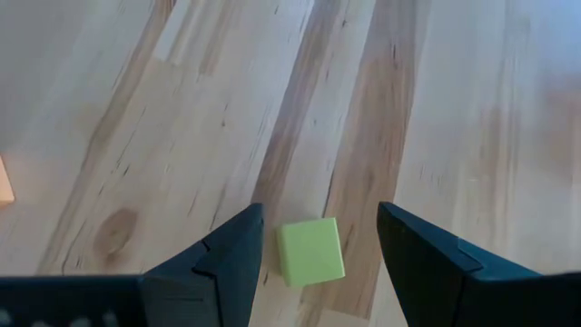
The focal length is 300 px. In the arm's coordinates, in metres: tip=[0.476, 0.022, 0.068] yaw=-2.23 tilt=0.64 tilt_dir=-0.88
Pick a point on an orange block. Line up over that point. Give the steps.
Orange block: at (6, 195)
Going straight down, the gripper lands at: (303, 223)
Error right in the picture ~ -0.154 m
Error up in the picture ~ 0.013 m
Picture right, in the arm's axes = (cos(yaw), sin(yaw)) = (cos(-2.23), sin(-2.23)) = (-0.612, -0.790)
Picture up, in the arm's axes = (-sin(yaw), cos(yaw)) = (0.790, -0.612)
Move = error right * picture right + error up * picture up = -0.154 * (-0.612, -0.790) + 0.013 * (0.790, -0.612) = (0.105, 0.114) m
Target = tip + move = (0.476, 0.022) + (0.105, 0.114) = (0.581, 0.136) m
Length of the move = sqrt(0.105**2 + 0.114**2) = 0.155 m
Already lined up (within 0.02 m)? 0.155 >= 0.02, so no
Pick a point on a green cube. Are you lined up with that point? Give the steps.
Green cube: at (310, 244)
Going straight down, the gripper lands at: (303, 223)
Error right in the picture ~ 0.004 m
Error up in the picture ~ -0.011 m
Picture right, in the arm's axes = (cos(yaw), sin(yaw)) = (cos(-2.23), sin(-2.23)) = (-0.612, -0.790)
Picture up, in the arm's axes = (-sin(yaw), cos(yaw)) = (0.790, -0.612)
Move = error right * picture right + error up * picture up = 0.004 * (-0.612, -0.790) + (-0.011) * (0.790, -0.612) = (-0.011, 0.004) m
Target = tip + move = (0.476, 0.022) + (-0.011, 0.004) = (0.465, 0.026) m
Length of the move = sqrt((-0.011)**2 + 0.004**2) = 0.012 m
Lined up (within 0.02 m)? 0.012 < 0.02, so yes
